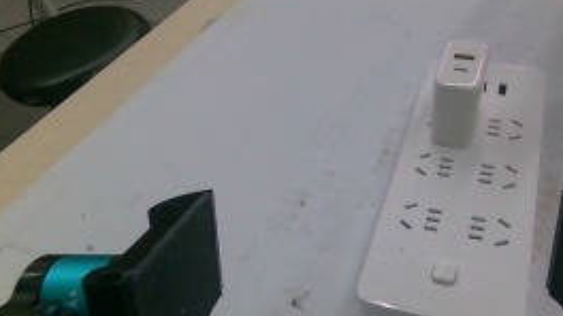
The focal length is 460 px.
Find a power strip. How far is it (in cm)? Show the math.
Location: (448, 261)
Edge pixels: (393, 176), (533, 212)
Size in the image = sqrt((533 - 393)^2 + (212 - 176)^2) = 145 px
Actual size: about 8.5 cm
Distance = focal length * actual size / size in the image = 460 * 8.5 / 145 = 27.0 cm
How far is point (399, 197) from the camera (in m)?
0.28
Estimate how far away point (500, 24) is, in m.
0.43
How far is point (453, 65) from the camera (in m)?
0.28
